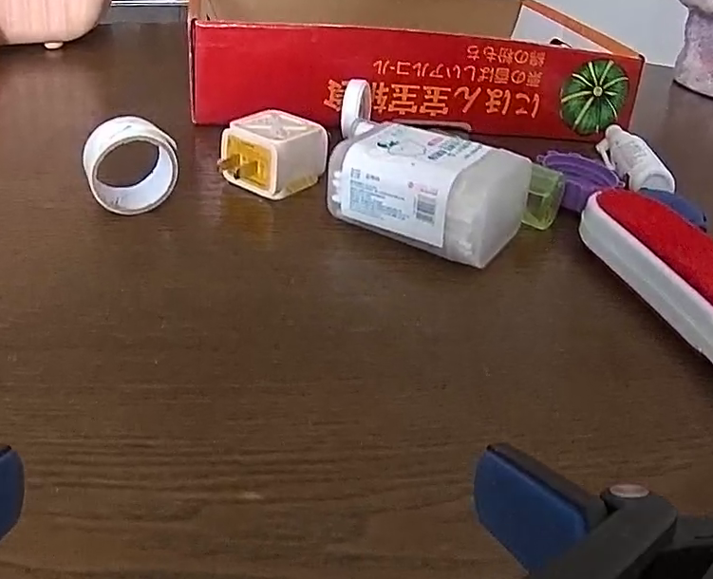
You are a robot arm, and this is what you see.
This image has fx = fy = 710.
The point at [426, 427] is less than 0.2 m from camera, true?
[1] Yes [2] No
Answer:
2
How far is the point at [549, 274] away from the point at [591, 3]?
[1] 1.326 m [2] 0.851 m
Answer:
1
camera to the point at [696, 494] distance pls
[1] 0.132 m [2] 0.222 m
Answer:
2
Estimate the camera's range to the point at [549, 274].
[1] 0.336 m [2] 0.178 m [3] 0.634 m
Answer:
1
